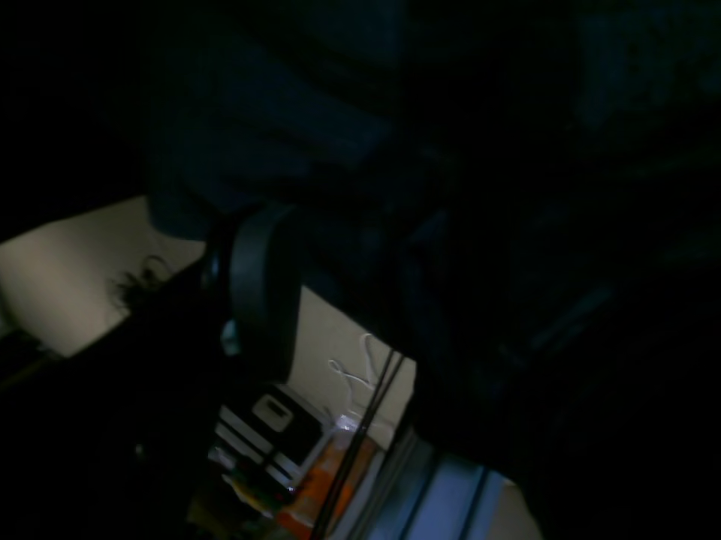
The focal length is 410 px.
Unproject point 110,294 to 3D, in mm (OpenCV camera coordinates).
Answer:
(-1320, 130, 2219)

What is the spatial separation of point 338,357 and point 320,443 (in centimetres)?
54.9

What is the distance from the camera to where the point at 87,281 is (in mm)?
2274

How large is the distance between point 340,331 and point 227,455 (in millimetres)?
809

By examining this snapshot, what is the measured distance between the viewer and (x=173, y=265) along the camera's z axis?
5.822 feet

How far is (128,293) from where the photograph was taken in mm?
2115

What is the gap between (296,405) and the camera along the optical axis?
74.03 inches

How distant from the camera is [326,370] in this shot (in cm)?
162.0

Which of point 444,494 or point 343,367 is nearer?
point 444,494

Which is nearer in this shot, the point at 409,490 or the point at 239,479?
the point at 409,490

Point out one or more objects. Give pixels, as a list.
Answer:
- T-shirt (271, 135)

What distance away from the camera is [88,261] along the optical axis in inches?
83.97

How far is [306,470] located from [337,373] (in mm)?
524

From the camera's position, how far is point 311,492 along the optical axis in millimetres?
1745

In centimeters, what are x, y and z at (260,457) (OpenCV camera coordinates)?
(-42.2, 79.6, 176.1)

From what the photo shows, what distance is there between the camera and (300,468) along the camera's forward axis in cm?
177.0

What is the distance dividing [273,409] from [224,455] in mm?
263
